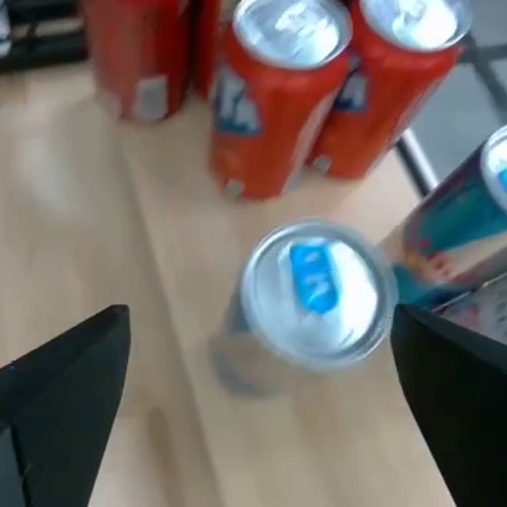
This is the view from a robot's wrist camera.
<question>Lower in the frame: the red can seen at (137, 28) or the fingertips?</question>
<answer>In the frame, the fingertips appear lower than the red can seen at (137, 28).</answer>
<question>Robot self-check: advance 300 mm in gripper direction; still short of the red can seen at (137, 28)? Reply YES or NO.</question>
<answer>NO</answer>
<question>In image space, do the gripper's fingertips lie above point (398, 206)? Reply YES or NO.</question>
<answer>NO.</answer>
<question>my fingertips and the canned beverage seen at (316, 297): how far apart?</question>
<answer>Distance is 1.8 in.</answer>
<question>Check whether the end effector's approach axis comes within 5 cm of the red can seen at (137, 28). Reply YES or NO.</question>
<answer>NO</answer>
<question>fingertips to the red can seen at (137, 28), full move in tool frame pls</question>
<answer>Move 2.3 in left, 3.2 in up and 7.0 in forward.</answer>
